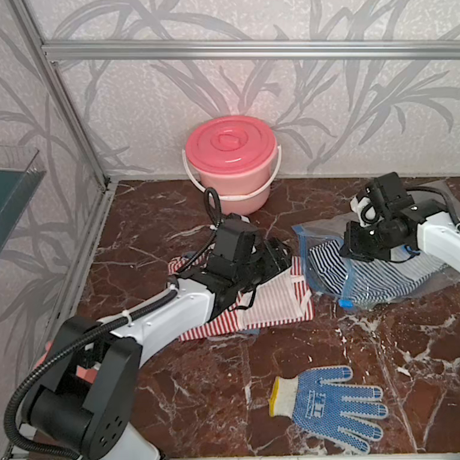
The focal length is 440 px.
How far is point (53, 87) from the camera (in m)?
1.005
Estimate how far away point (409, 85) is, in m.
1.057
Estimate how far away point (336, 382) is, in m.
0.871
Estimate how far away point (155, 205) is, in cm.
117.7
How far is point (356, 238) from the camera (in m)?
0.846
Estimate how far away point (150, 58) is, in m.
0.999
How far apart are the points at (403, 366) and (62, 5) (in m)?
1.011
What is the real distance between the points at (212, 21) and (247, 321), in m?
0.636
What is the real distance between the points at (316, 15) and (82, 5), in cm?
48.1
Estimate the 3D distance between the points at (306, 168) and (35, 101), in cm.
67.7
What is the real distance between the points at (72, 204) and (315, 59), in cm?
71.1
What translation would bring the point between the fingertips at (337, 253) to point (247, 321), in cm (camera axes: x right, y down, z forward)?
-19.0, 14.1, -2.0
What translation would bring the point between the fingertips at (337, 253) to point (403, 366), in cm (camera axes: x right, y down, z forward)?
12.9, 22.6, -4.6
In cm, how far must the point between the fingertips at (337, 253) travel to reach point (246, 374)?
31.0
